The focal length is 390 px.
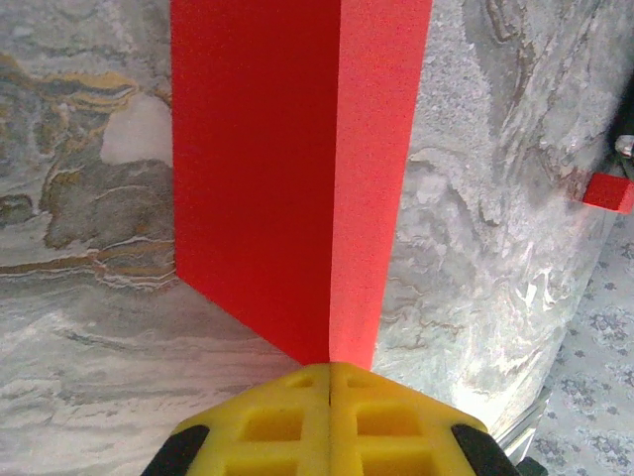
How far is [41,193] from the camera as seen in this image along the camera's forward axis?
8.5 cm

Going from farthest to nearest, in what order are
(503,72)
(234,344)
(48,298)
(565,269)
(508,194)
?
1. (565,269)
2. (508,194)
3. (503,72)
4. (234,344)
5. (48,298)

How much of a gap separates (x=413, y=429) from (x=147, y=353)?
3.34 inches

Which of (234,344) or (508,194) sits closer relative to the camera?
(234,344)

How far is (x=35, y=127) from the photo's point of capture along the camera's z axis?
0.265ft

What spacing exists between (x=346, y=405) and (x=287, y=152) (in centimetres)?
4.9

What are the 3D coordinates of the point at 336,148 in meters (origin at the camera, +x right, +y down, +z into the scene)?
(0.003, -0.017, 0.072)

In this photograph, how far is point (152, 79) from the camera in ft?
0.302

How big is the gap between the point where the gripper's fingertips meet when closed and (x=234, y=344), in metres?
0.056

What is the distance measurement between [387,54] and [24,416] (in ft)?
0.407

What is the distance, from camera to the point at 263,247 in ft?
0.291

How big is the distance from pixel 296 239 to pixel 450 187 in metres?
0.139

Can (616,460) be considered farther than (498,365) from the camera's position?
Yes

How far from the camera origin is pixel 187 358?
0.417ft

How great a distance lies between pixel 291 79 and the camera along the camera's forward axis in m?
0.073

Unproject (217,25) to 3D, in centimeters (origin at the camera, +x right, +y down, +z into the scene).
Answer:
(-2.2, -4.5, 8.1)

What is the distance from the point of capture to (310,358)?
0.091m

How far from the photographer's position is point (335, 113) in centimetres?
7.0

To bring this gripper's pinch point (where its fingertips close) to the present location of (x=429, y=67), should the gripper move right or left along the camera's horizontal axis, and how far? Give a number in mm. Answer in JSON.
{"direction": "right", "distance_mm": 42}

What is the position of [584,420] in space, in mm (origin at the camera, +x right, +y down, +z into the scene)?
(405, 281, 592)

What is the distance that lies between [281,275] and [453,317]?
20.3 centimetres

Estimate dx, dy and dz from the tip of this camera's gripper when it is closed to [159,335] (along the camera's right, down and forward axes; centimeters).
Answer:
(-5.0, -0.6, 2.4)

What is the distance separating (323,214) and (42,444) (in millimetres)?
102

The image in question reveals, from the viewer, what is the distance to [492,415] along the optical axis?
1.398ft

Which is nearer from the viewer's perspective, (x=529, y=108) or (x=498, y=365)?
(x=529, y=108)

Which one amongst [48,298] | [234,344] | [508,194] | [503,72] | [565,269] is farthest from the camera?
[565,269]

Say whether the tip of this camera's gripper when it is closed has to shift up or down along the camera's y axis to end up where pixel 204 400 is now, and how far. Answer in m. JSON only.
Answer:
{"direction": "down", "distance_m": 0.023}
